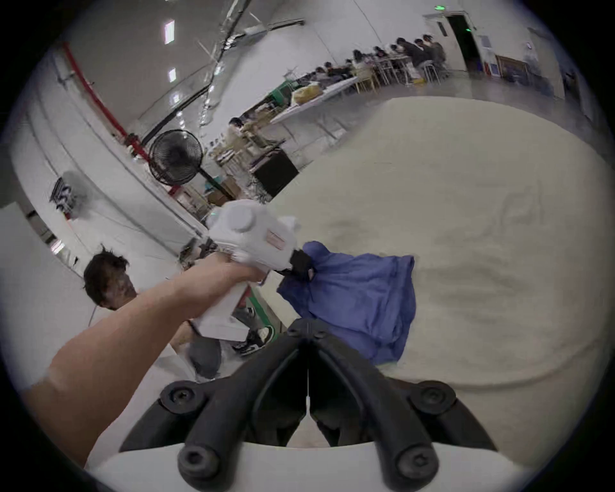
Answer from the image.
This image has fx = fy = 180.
[request] Does point column 438, row 126 or point column 290, row 273 sit farther from the camera?
[a] point column 290, row 273
[b] point column 438, row 126
[reply] [b]
[request] Does point column 414, row 240 or point column 363, row 231 sit farther from the camera?
[a] point column 414, row 240
[b] point column 363, row 231
[reply] [b]
[request] Does point column 444, row 218 or point column 233, row 193 sit farther from the camera?
[a] point column 233, row 193
[b] point column 444, row 218
[reply] [a]
[request] what is distance between point column 290, row 273 and point column 363, row 231
[a] 42.2 cm
[b] 22.7 cm
[reply] [b]
